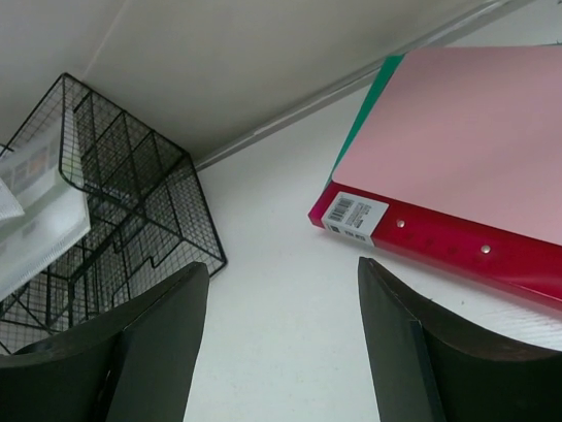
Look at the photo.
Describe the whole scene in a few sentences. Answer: A white surface meets a plain pale wall, with a black wire mesh rack holding papers on the left. On the right, a pink and red folder-like item with a barcode label lies over something green. Two dark gripper fingers reach in from the bottom edge.
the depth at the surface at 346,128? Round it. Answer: 56 centimeters
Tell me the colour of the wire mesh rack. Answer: The wire mesh rack is black.
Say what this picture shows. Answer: It shows a robot gripper over a white surface with a wire mesh rack on one side and folder-like stationery on the other.
